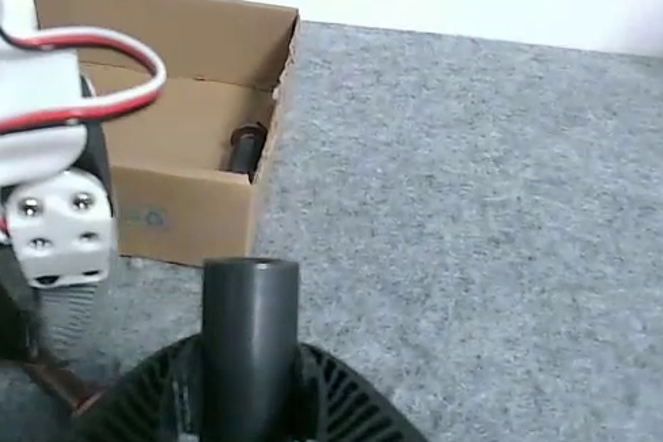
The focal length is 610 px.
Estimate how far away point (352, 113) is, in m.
0.354
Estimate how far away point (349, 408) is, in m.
0.104
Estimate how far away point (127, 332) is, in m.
0.236
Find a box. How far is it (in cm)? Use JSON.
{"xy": [188, 212], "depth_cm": 24.0}
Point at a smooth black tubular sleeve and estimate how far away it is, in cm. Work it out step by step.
Pixel: (247, 293)
Opposite edges: (201, 356), (295, 359)
Size in the image = √((295 − 201)² + (359 − 356)²) = 94 px
True size ≈ 1.9 cm
Depth = focal length × true size ÷ size in the image = 610 × 1.9 ÷ 94 = 12.3 cm
